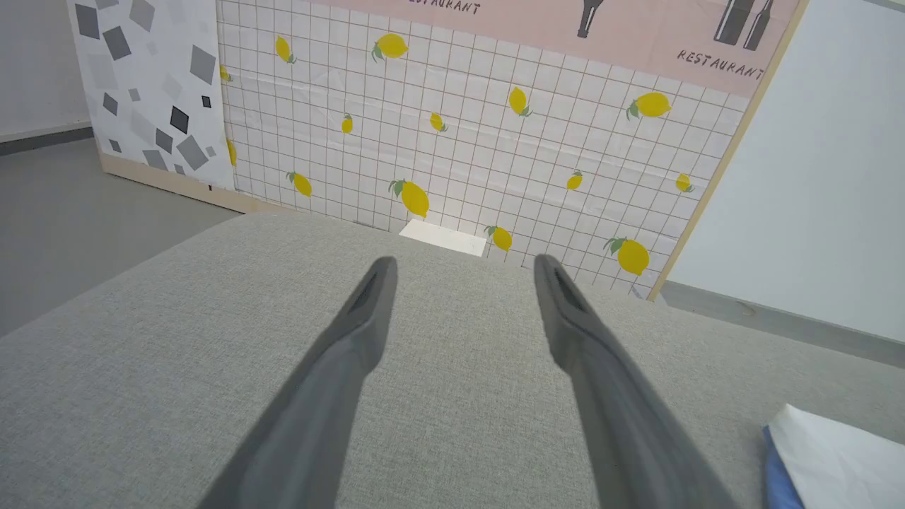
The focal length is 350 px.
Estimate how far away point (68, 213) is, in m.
1.01
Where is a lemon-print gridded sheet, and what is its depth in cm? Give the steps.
Location: (491, 167)
Edge pixels: (231, 80), (699, 199)
Size in pixels = sqrt((699 - 231)^2 + (199 - 80)^2) = 483 px
True size ≈ 123.7 cm
Distance from the camera = focal length * true size / size in pixels = 350 * 123.7 / 483 = 89.6 cm
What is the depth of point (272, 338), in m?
0.26
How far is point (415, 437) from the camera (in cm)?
21.5
